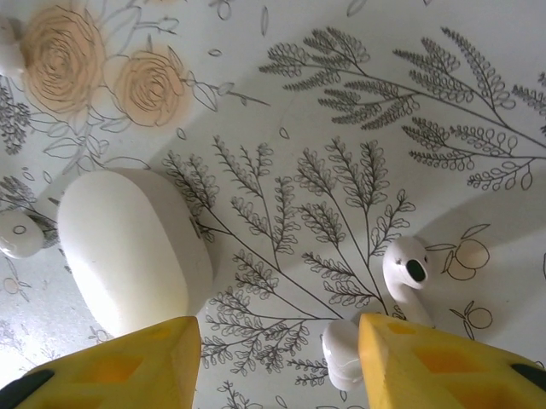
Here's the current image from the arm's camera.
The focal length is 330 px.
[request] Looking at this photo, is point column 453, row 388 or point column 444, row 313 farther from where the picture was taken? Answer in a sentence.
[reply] My answer is point column 444, row 313.
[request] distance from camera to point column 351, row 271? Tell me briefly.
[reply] Depth: 11.0cm.
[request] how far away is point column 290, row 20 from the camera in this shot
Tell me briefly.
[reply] 10.4cm or so.
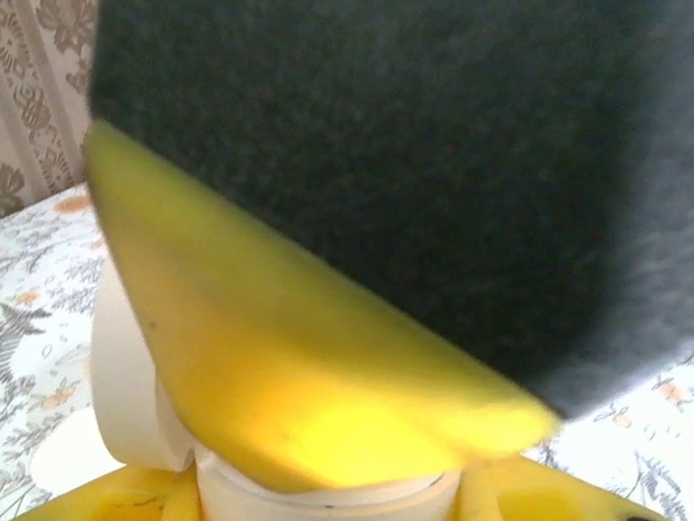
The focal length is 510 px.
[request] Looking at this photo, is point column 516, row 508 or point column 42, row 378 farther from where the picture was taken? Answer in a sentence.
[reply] My answer is point column 42, row 378.
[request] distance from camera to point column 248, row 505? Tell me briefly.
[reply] Depth: 5.9cm.
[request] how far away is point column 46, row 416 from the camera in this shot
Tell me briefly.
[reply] 26.9cm or so.
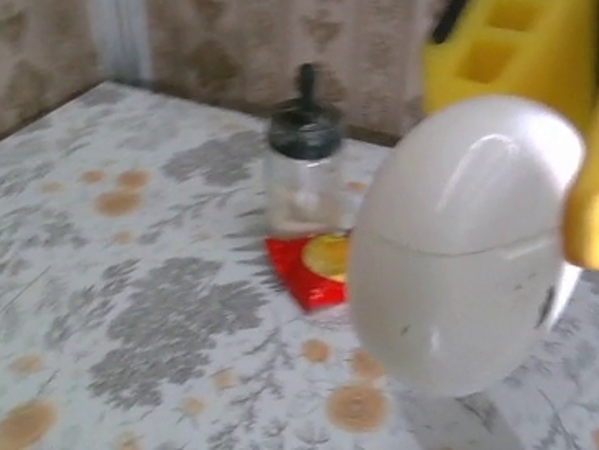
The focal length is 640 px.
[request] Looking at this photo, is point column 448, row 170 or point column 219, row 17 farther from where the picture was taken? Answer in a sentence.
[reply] My answer is point column 219, row 17.
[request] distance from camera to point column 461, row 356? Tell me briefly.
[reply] Depth: 9.1cm.
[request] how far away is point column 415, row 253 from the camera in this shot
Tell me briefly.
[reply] 8.4cm or so.
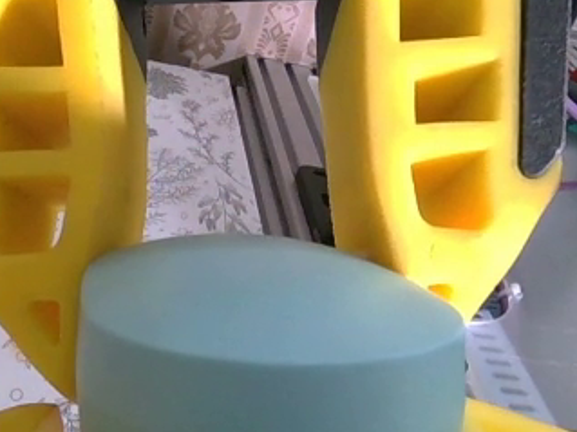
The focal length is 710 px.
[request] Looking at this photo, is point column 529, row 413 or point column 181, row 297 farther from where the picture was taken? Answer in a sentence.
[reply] My answer is point column 529, row 413.
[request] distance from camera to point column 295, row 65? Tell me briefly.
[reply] Depth: 72.8cm.
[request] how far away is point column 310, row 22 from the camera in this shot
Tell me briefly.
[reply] 70.8cm or so.
